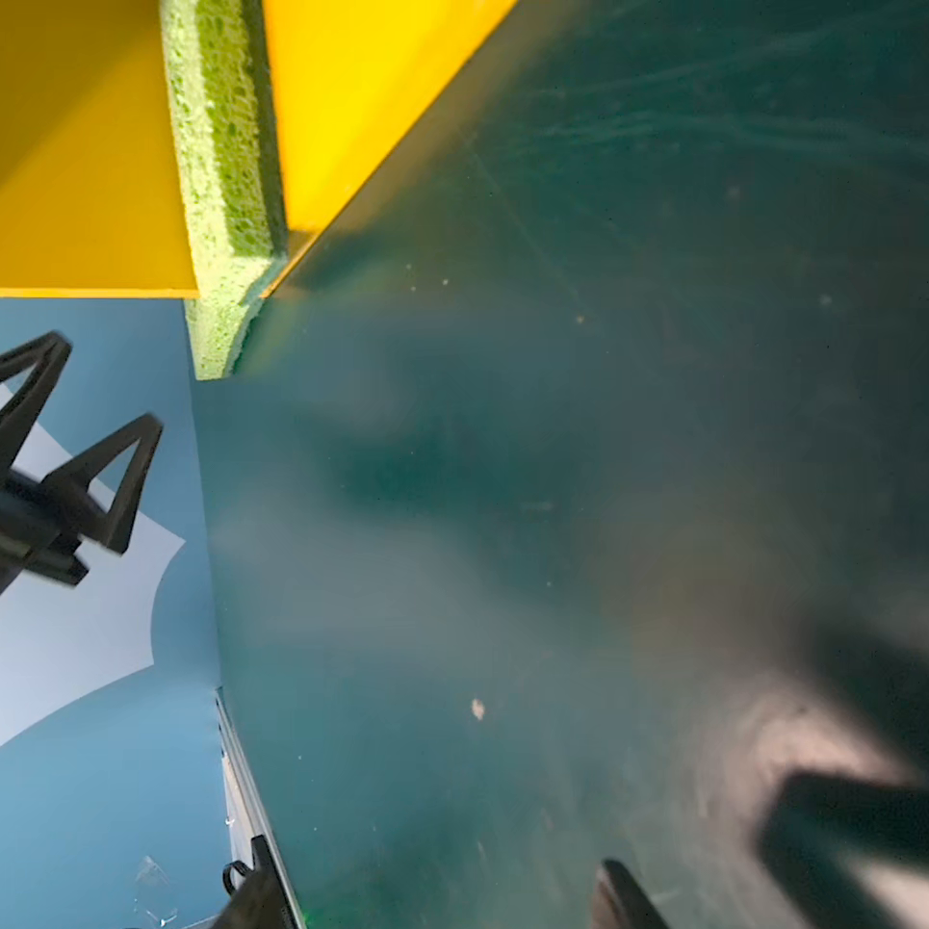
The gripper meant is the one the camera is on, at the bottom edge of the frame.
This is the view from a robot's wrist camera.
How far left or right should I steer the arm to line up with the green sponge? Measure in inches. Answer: left 2.4
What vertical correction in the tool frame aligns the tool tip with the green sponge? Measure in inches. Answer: up 4.3
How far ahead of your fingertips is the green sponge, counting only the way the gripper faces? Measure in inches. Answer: 7.0
